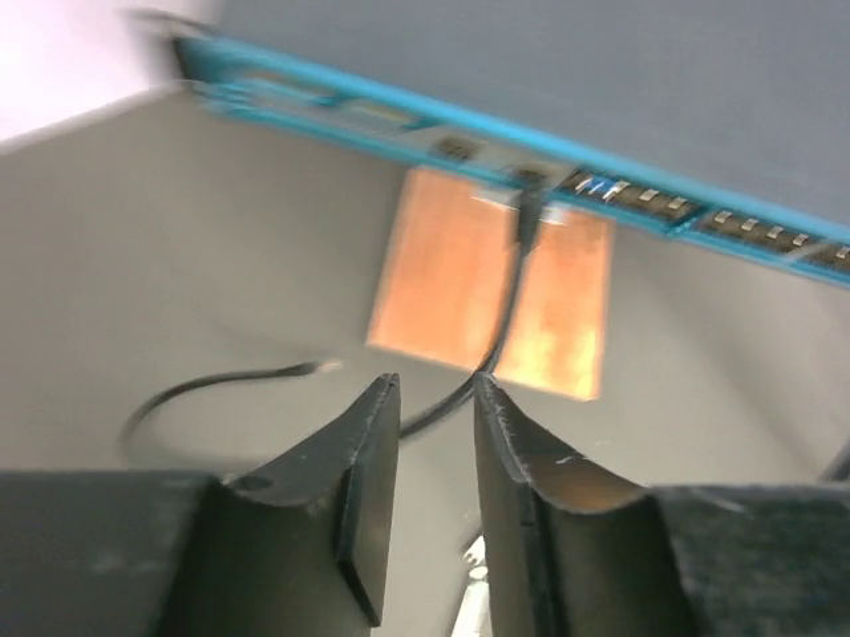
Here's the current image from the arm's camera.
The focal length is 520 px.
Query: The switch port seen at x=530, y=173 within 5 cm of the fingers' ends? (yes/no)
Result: no
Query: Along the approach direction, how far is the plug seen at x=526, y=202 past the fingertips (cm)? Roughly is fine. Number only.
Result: 10
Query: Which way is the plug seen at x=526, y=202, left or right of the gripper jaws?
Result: right
